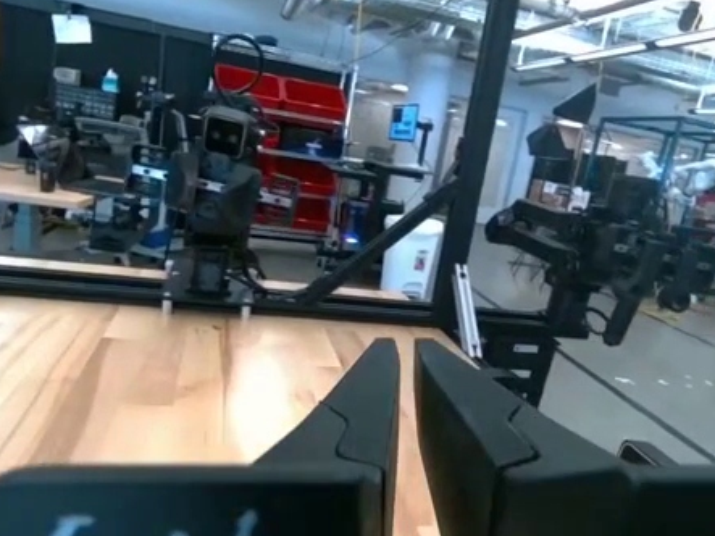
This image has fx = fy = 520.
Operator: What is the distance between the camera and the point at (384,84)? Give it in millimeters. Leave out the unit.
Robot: 4609
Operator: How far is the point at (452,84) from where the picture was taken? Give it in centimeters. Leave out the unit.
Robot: 481.9
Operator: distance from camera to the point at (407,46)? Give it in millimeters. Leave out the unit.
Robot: 4755
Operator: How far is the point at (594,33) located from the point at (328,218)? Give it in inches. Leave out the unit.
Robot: 118.7
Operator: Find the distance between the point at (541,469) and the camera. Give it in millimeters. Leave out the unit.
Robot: 57
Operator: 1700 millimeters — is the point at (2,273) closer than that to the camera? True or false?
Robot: true
